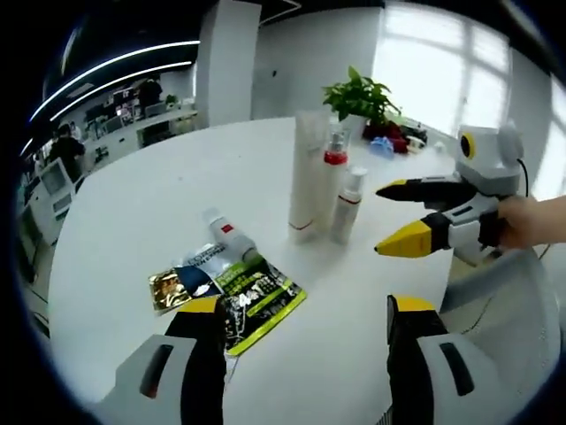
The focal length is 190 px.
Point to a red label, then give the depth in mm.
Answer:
(227, 228), 250 mm

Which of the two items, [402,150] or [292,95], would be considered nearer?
[402,150]

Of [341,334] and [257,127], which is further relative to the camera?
[257,127]

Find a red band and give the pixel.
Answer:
(335, 158)

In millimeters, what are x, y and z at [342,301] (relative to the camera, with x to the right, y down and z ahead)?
(52, 104, 214)

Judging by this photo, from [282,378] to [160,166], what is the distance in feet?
2.101

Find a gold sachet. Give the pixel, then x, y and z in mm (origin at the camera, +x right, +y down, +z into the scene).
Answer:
[170,289], at (-172, 94, 189)

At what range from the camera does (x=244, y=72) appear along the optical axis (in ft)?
6.672

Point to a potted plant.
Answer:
(361, 97)

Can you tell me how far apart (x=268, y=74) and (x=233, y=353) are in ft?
11.657

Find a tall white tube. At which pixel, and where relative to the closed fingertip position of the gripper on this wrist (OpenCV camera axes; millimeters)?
(305, 177), offset (8, -97, 89)

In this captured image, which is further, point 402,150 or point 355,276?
point 402,150

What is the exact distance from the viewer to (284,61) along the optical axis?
2222 millimetres

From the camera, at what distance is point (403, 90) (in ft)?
5.041

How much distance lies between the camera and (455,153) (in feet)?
4.711

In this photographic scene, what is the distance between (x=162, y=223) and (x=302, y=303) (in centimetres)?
28.7

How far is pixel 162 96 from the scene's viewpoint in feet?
10.614

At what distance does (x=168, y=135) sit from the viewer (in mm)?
2370

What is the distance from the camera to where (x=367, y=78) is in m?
0.746

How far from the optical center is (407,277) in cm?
24.7

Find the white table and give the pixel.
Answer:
(133, 212)

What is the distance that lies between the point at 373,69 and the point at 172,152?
7.606ft

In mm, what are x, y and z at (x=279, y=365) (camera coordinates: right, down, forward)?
(-22, 150, 147)
